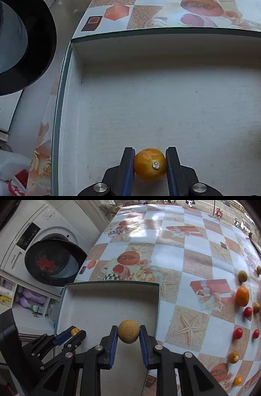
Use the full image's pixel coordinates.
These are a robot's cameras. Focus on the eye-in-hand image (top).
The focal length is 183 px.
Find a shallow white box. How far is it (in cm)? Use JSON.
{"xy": [178, 92], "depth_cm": 15.1}
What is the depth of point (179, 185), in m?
0.081
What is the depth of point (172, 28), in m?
0.140
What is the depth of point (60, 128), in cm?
11.6
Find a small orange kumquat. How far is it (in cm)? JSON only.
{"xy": [150, 164], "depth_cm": 10.7}
